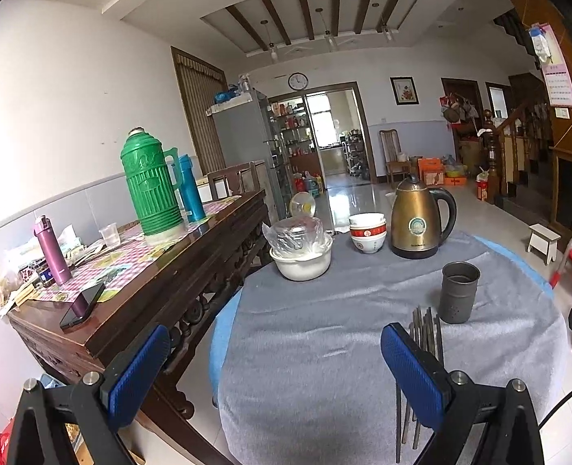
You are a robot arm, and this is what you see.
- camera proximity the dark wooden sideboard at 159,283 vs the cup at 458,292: the cup
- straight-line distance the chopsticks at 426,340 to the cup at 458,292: 10.6 centimeters
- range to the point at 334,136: 474.8 centimeters
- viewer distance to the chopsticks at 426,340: 37.5 centimeters
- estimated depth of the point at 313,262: 66.0 centimeters
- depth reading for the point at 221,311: 61.7 centimeters
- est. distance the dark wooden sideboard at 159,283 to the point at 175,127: 230.7 centimeters
